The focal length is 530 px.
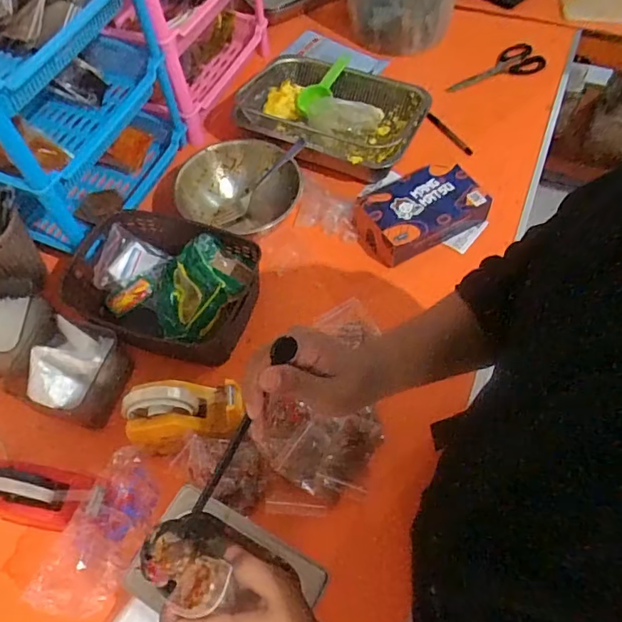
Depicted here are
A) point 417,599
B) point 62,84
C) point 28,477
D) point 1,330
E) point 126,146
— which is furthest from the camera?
point 126,146

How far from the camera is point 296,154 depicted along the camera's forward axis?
864 millimetres

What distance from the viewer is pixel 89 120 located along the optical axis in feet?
2.73

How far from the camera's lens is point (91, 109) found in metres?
0.83

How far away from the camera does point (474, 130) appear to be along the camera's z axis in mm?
1028

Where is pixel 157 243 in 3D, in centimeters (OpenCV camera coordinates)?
(-23.7, -10.4, 81.4)

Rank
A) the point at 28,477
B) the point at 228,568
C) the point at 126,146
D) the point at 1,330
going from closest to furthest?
1. the point at 228,568
2. the point at 28,477
3. the point at 1,330
4. the point at 126,146

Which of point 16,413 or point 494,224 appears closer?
point 16,413

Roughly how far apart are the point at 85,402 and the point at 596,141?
1651 millimetres

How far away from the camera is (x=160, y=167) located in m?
0.92

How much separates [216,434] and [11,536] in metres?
0.28

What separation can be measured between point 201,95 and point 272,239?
0.37 meters

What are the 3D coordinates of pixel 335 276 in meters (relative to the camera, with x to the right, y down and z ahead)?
(0.038, -0.054, 0.810)

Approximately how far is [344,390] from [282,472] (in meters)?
0.30

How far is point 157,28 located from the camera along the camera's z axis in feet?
2.57

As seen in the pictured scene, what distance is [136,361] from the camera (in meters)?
0.73

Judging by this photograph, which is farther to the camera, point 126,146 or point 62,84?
point 126,146

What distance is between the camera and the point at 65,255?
2.664 ft

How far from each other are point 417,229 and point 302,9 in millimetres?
621

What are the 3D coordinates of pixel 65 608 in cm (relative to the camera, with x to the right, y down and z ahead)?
(-25.6, 31.1, 55.1)

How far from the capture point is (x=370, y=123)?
919 millimetres

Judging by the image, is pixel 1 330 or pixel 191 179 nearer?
pixel 1 330

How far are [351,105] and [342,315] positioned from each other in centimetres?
38.7
